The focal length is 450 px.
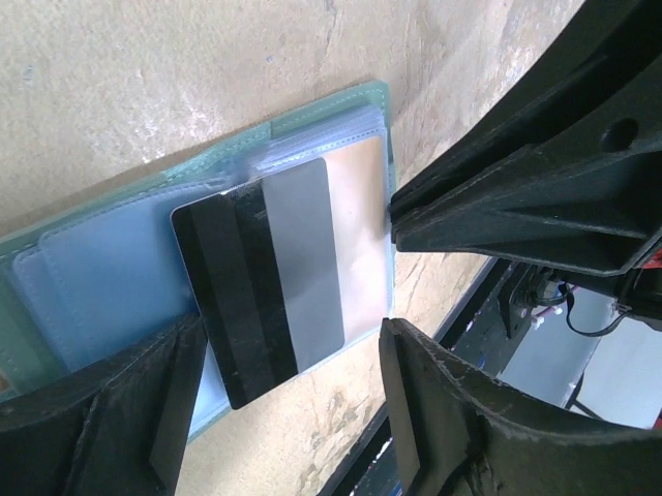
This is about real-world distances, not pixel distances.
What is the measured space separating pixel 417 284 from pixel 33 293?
208 millimetres

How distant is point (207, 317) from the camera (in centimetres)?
14.5

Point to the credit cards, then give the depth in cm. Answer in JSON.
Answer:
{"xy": [263, 279], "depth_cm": 15.4}

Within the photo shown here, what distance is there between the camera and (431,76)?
21.7 centimetres

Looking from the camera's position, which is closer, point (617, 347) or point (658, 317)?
point (658, 317)

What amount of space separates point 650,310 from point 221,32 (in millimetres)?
387

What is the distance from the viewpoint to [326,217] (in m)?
0.163

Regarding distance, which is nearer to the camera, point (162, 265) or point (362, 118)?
point (162, 265)

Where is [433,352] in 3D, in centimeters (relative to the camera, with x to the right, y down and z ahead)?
(2.4, 2.5, 10.6)

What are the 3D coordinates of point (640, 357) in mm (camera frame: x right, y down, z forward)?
(1579, 557, 2314)

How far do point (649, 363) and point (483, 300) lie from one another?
8.171ft

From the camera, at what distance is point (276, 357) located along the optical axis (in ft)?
0.557

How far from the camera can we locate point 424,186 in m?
0.166

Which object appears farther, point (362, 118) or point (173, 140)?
point (362, 118)

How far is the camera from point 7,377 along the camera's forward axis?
11.4 cm

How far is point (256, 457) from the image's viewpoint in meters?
0.208

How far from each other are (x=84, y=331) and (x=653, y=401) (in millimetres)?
2763

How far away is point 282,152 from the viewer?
14.9cm
